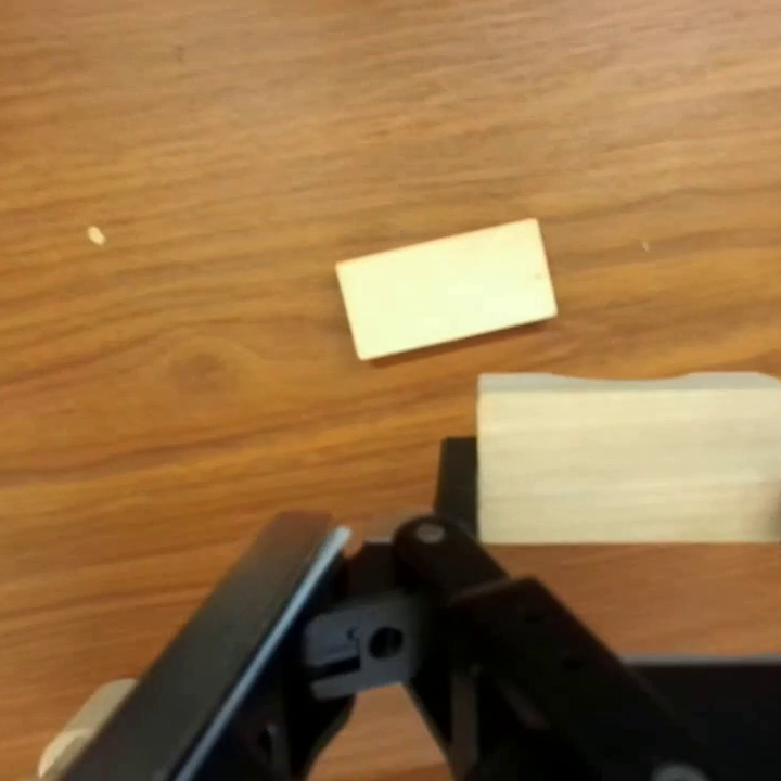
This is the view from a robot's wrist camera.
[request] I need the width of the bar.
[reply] Roughly 30 mm
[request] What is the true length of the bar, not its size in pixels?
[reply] Roughly 60 mm
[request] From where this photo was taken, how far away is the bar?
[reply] Roughly 232 mm
